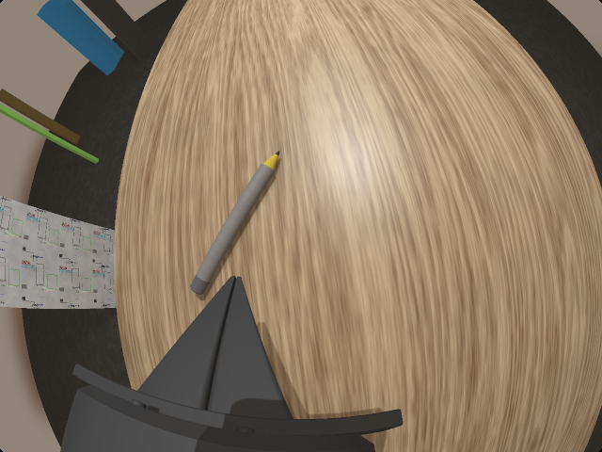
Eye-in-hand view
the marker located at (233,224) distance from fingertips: 0.058 m
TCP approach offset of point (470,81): 0.135 m
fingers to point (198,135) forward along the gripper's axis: 0.140 m
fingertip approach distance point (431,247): 0.030 m
